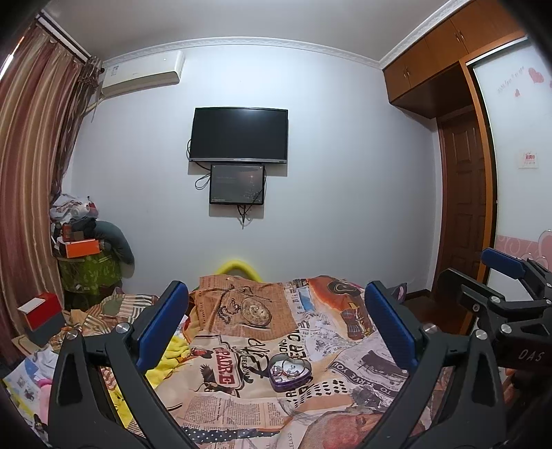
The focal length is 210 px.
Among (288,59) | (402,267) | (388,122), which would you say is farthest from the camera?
(402,267)

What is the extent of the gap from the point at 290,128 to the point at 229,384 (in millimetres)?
1658

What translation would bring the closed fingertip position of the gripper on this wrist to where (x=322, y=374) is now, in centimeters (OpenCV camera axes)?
(10.3, 30.7, 24.9)

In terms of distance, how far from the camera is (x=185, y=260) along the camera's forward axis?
60.66 inches

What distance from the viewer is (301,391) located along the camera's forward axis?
13.72 inches

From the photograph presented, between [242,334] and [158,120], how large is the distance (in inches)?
66.60

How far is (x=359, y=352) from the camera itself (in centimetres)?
43.7

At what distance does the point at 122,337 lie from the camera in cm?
6.2

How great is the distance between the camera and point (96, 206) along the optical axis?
137.9cm

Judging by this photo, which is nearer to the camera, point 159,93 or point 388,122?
point 159,93

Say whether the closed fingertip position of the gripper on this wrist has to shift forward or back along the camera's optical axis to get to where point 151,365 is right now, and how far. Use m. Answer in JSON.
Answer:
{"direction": "back", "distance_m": 0.064}

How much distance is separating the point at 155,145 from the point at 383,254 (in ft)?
7.262

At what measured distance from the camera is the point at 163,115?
1418 millimetres

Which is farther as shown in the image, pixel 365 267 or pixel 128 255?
pixel 365 267

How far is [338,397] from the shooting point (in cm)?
28.8

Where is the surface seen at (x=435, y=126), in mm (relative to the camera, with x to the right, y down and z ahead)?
(1798, -1077, 1701)

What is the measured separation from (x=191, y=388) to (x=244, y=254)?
4.196 ft

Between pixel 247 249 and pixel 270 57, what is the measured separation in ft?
5.621

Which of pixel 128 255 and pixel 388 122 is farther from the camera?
pixel 388 122

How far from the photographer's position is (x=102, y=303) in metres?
0.810

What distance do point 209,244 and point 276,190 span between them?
65.7 centimetres

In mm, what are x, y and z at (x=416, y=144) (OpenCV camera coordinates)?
(1468, -813, 1757)

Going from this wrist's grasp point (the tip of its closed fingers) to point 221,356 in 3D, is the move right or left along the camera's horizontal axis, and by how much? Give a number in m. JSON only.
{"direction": "left", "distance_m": 0.139}

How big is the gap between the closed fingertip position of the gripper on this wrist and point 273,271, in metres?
1.557

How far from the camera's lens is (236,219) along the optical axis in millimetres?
1576

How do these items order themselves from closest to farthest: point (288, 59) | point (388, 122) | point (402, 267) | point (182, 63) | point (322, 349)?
point (322, 349)
point (182, 63)
point (288, 59)
point (388, 122)
point (402, 267)

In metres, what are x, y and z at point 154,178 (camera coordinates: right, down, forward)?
(-0.964, -0.352, 1.456)
